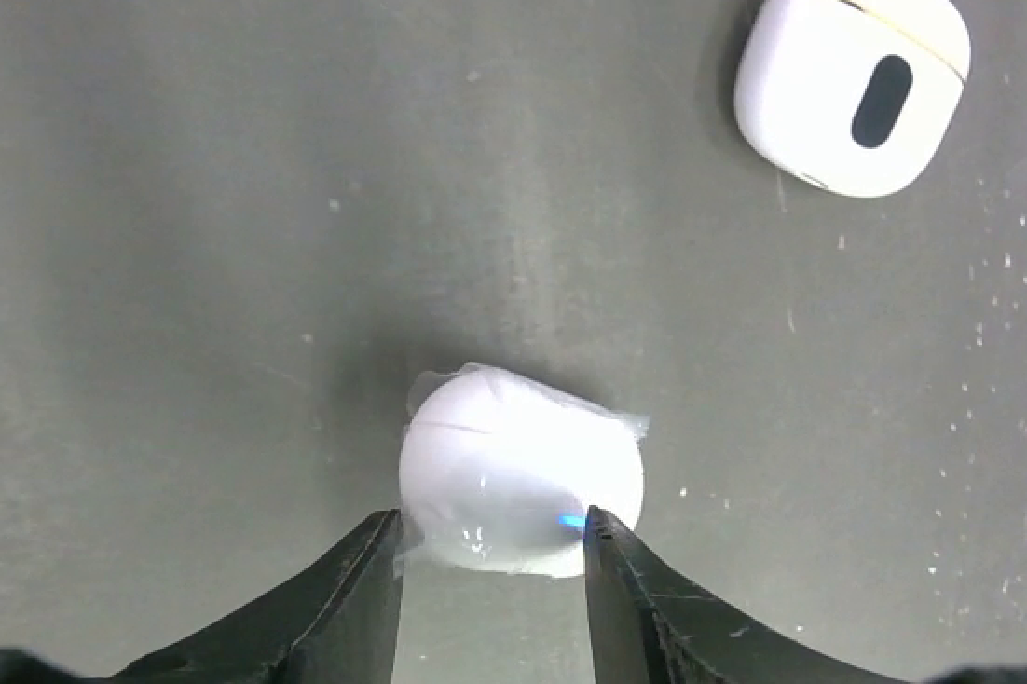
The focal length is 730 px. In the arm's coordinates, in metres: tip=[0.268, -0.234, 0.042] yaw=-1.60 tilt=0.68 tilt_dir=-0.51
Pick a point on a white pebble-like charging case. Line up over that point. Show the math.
White pebble-like charging case: at (852, 75)
Spot straight below the gripper: (491, 529)
Error right in the image ~ 0.082 m
Error up in the image ~ 0.090 m
Image right, in the arm's axes = (cos(yaw), sin(yaw)) = (cos(-1.60), sin(-1.60)) = (-0.029, -1.000)
Image up, in the arm's axes = (-sin(yaw), cos(yaw)) = (1.000, -0.029)
Move = error right * image right + error up * image up = 0.082 * (-0.029, -1.000) + 0.090 * (1.000, -0.029) = (0.088, -0.085) m
Target = tip + move = (0.268, -0.234) + (0.088, -0.085) = (0.356, -0.319) m
Length of the move = sqrt(0.088**2 + (-0.085)**2) = 0.122 m
Lined up before moving (within 0.02 m)? 0.122 >= 0.02, so no
